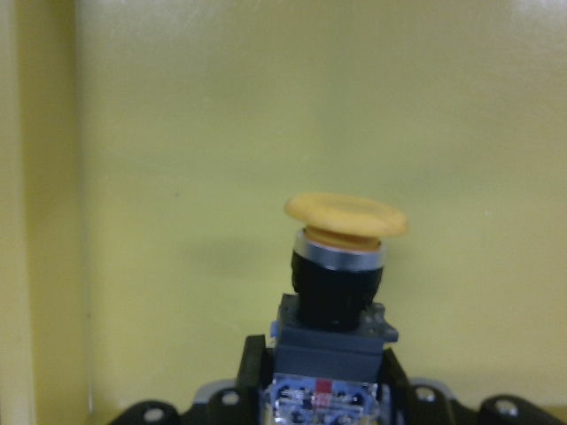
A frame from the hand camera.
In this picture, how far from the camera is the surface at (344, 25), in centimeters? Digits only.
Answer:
18.1
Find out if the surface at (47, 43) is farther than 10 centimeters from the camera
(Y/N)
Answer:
Y
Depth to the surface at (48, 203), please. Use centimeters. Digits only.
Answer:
16.5
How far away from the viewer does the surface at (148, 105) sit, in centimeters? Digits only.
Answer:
18.0
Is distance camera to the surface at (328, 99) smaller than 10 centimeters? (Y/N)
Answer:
N
